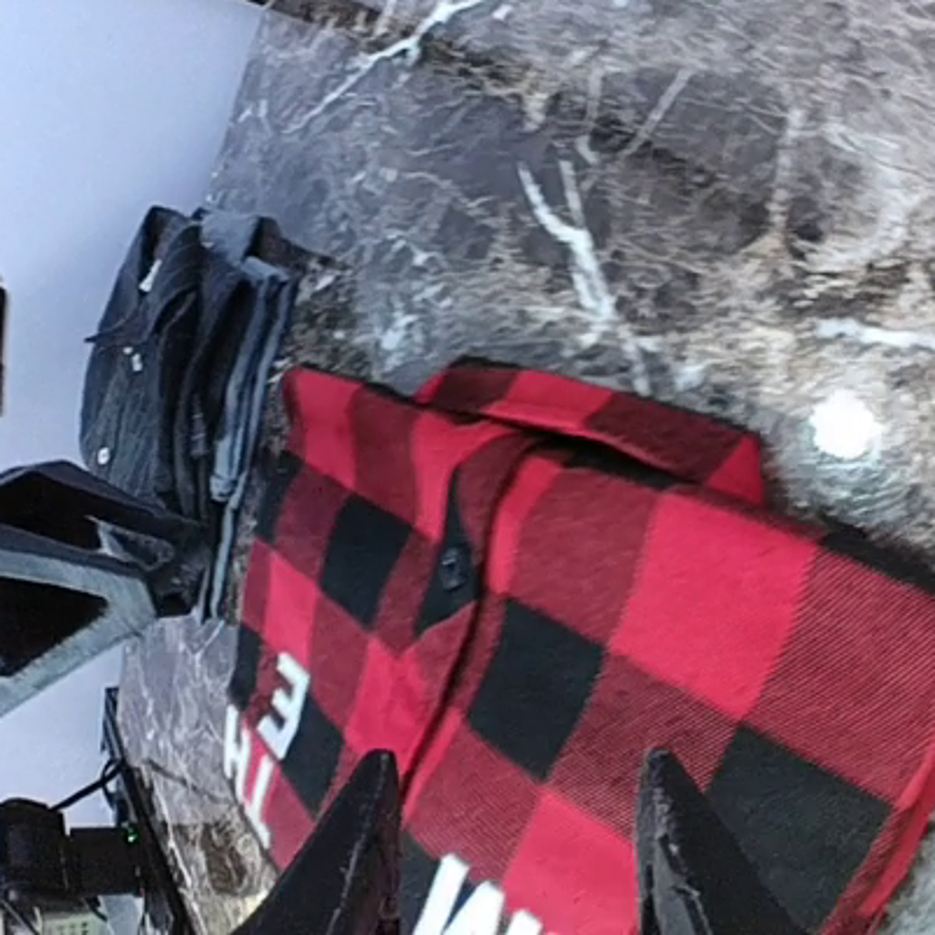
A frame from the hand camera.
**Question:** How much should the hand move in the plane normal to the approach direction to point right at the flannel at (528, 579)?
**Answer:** 0.002 metres to the right, 0.046 metres down

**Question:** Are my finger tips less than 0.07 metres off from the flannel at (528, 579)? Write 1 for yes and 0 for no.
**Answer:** 0

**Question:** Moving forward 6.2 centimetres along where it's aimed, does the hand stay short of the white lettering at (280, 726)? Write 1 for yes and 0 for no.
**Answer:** 1

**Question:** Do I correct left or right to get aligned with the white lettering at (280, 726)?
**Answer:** Left

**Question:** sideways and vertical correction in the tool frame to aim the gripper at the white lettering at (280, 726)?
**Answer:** 0.092 metres to the left, 0.156 metres down

